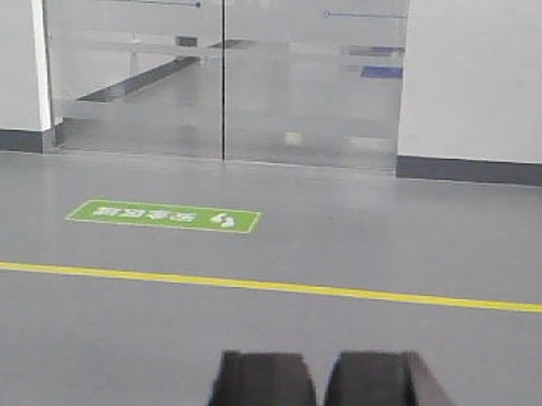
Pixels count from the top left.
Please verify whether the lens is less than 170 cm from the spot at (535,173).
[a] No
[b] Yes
a
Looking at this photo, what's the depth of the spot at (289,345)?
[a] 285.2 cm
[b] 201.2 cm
b
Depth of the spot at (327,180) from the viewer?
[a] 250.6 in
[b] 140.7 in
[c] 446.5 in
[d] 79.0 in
b
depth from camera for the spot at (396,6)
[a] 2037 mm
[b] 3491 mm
b
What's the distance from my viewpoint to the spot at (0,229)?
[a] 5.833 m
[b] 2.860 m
b
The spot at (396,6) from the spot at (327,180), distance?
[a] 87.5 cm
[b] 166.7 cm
a
